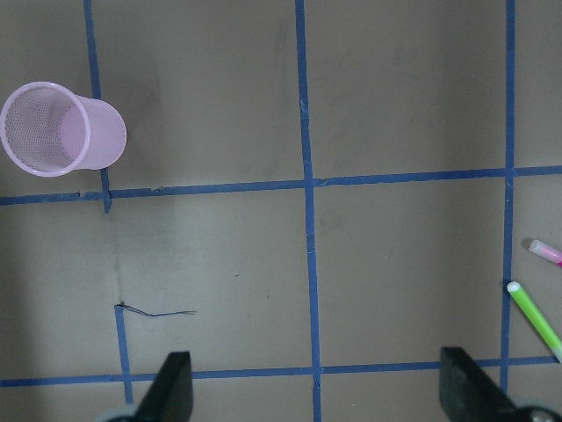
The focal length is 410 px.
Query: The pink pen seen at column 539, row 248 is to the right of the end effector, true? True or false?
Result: True
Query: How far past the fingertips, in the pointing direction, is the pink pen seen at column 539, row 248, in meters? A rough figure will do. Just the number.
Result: 0.33
